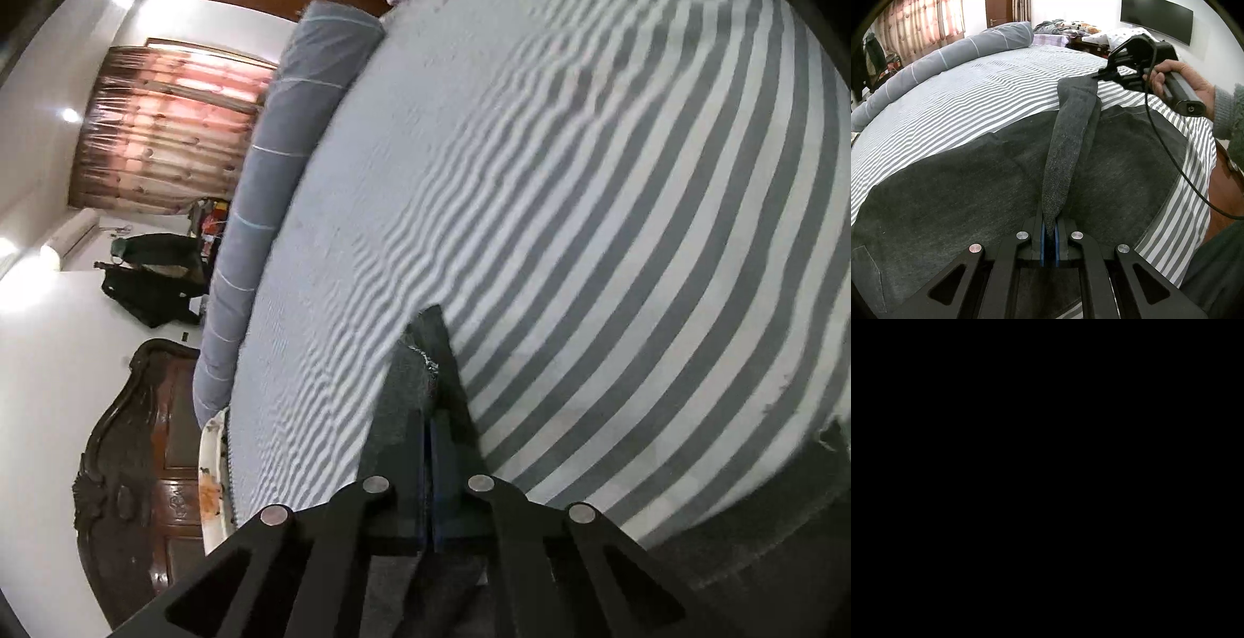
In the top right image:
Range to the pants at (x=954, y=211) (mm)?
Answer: 127
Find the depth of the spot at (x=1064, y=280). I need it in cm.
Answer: 9.8
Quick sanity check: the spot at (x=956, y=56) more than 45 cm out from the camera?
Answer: yes
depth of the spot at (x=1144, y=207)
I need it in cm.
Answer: 14.0
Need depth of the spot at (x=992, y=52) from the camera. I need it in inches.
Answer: 27.3
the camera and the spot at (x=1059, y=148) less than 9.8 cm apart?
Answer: no
